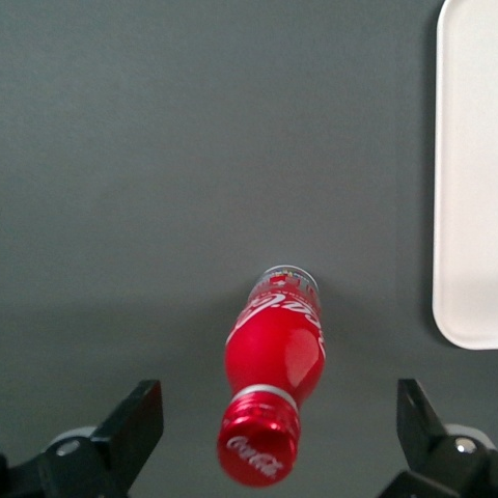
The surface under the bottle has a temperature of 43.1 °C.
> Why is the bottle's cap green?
It isn't green; it's red.
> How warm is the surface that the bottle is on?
The surface is at 43.1 °C.
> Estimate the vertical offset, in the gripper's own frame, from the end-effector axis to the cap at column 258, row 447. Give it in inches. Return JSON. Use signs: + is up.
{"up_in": -0.4}
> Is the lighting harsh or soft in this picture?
Fairly soft, with gentle shadows.
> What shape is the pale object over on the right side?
It looks like a rectangle with rounded corners, partly cut off by the edge of the photo.
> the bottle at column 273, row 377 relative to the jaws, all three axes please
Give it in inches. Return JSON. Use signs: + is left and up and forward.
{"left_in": 0.0, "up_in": 0.0, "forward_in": 0.3}
